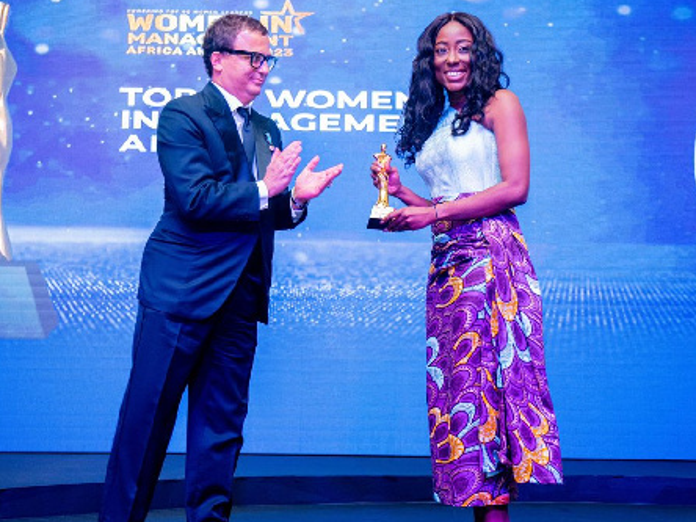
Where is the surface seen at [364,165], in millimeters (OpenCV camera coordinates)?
(70, -406, 4332)

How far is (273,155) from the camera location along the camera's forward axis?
8.27ft

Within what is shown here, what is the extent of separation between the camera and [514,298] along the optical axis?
261cm

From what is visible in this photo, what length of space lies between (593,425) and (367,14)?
6.49 feet

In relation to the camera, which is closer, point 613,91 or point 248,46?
point 248,46

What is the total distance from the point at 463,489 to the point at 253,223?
0.84m

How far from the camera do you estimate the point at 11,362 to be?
4245 mm

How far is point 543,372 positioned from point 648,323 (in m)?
1.83

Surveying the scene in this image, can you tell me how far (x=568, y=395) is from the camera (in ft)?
14.1

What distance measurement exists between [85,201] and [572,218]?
206 centimetres

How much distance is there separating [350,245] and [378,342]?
0.43m

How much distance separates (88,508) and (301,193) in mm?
1604

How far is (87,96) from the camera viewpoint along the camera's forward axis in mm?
4314

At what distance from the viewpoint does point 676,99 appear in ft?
14.3

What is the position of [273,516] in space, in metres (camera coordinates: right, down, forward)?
(-0.26, 0.89, 3.56)

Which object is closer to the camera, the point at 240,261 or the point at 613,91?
the point at 240,261

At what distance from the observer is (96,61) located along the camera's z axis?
14.2 feet

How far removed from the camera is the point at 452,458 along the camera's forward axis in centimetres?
258

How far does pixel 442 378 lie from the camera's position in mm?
2643

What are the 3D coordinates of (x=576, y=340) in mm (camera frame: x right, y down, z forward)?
(959, 336, 4308)
